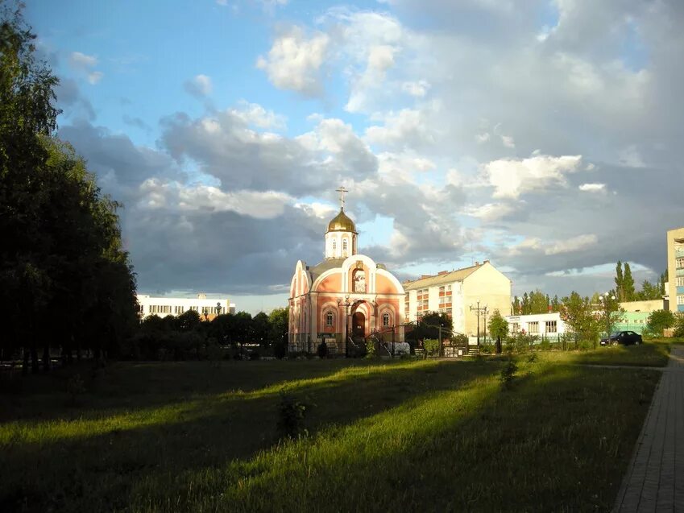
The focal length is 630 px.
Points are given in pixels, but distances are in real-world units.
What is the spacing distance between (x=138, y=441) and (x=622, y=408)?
923cm

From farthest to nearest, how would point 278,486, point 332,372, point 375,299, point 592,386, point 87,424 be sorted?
point 375,299 > point 332,372 > point 592,386 > point 87,424 > point 278,486

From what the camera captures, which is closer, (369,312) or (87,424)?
(87,424)

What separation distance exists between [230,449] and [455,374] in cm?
1766

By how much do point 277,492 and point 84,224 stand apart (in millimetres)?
14429

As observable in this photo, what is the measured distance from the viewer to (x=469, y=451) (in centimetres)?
851

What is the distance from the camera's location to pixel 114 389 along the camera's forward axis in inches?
764

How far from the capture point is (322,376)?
25391 mm

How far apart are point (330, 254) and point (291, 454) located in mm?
62080

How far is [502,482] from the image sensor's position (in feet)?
22.3

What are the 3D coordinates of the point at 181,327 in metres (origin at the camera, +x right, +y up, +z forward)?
(-18.44, -8.16, 72.64)

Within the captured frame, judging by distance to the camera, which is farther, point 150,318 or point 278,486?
point 150,318

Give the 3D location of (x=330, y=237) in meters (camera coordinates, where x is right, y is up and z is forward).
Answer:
(-1.25, 2.05, 70.06)

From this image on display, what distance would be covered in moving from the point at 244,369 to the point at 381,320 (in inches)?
1364

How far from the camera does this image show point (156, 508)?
19.4ft

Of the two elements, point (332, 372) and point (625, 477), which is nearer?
point (625, 477)

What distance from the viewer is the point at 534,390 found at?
651 inches

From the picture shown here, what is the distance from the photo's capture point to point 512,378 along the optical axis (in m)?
17.8

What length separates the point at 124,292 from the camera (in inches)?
930

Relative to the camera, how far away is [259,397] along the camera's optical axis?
668 inches

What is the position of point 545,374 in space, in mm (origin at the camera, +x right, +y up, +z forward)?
(7107, -4147, 22105)

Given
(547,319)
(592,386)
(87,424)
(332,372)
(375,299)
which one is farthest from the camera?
(547,319)

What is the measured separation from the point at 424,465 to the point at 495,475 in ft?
2.88
